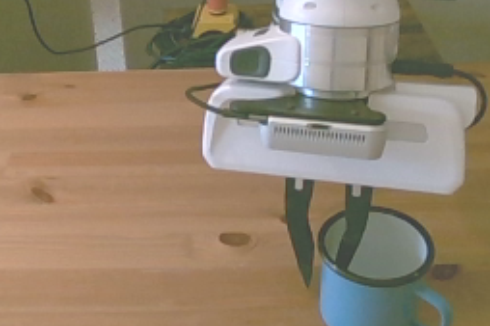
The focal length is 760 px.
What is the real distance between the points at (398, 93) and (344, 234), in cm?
12.3
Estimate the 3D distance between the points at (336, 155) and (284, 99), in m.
0.058
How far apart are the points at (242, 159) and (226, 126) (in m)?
0.029
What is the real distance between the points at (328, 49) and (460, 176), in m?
0.136
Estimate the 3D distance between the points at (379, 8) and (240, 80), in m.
0.112
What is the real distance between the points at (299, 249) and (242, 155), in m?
0.092
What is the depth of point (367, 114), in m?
0.552
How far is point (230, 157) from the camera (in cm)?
59.4
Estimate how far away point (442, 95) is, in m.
0.539
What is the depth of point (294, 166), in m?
0.581
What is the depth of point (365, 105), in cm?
55.0
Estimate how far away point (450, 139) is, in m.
0.540
